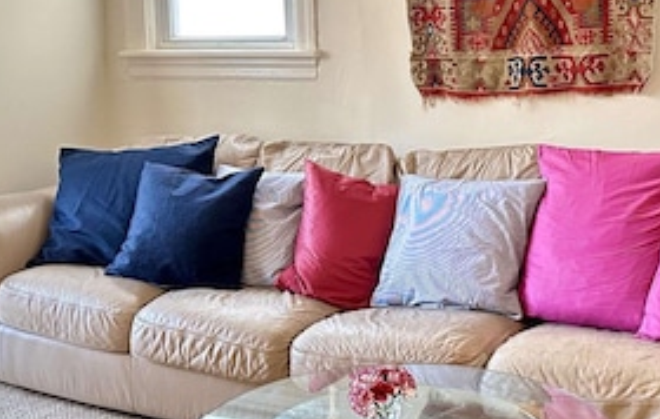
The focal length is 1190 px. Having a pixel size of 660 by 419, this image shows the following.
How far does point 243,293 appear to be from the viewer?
3.68 meters

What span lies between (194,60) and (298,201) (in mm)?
1146

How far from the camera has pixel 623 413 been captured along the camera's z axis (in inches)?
111

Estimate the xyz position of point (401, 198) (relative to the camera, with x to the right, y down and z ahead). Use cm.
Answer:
(22, -3, 364)

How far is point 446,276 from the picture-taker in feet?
11.1

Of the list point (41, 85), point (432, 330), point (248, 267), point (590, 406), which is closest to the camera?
point (590, 406)

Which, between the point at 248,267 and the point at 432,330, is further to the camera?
the point at 248,267

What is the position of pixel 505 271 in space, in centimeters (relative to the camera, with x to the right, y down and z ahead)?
(50, 18, 335)

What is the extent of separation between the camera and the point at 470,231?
3.41 meters

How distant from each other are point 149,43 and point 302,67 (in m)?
0.77

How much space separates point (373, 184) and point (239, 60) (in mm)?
1073

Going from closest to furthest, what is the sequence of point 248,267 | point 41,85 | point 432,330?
point 432,330, point 248,267, point 41,85

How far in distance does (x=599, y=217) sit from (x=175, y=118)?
83.2 inches

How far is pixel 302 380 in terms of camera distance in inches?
112

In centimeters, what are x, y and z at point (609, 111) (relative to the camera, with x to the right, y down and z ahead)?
(92, -32, 386)

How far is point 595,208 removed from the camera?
10.8 feet

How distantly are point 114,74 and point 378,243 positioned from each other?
179cm

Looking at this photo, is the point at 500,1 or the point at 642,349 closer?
the point at 642,349

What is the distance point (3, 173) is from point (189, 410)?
1425 mm

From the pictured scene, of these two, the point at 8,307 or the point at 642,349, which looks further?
the point at 8,307

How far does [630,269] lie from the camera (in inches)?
124

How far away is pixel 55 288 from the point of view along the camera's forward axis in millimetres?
3838

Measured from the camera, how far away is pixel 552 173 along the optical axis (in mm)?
3463
